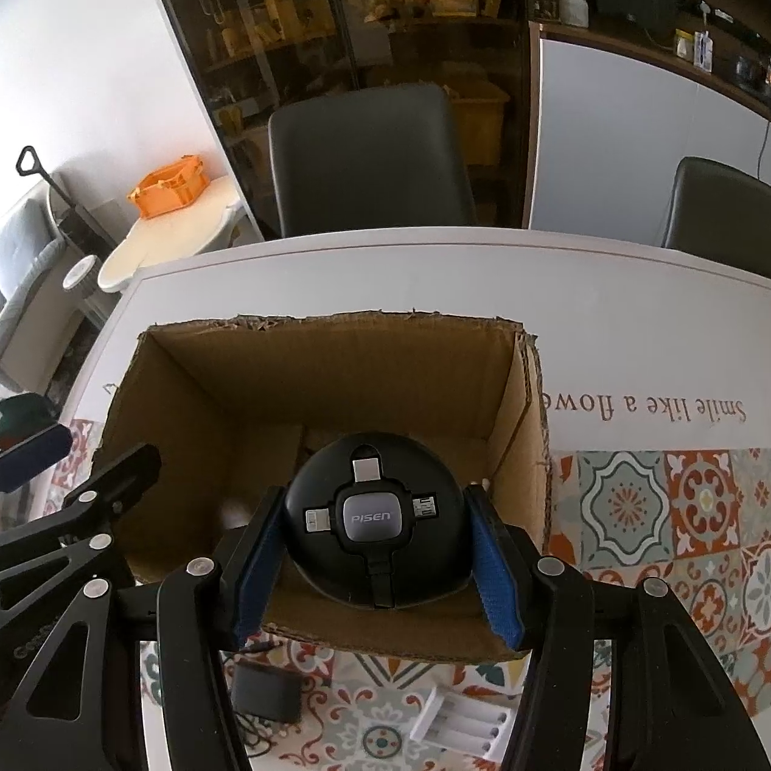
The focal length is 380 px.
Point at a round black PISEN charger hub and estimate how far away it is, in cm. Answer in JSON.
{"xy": [376, 522], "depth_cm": 9.6}
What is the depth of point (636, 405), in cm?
29.0
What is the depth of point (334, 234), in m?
0.472
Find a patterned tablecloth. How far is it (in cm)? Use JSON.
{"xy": [674, 528], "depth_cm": 22.9}
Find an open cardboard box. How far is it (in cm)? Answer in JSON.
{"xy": [522, 406], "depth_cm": 17.0}
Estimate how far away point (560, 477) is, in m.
0.275
